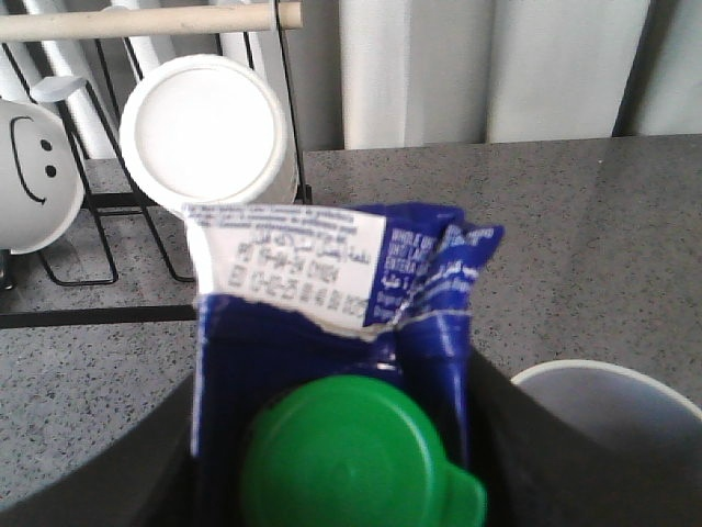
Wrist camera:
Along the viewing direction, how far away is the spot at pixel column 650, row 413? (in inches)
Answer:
8
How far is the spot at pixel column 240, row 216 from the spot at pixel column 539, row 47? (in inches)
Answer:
17
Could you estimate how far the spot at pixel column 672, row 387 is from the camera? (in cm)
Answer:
30
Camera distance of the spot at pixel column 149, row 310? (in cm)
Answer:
36
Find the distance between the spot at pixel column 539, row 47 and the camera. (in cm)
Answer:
45
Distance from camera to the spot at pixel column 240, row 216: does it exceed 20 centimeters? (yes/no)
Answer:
No.
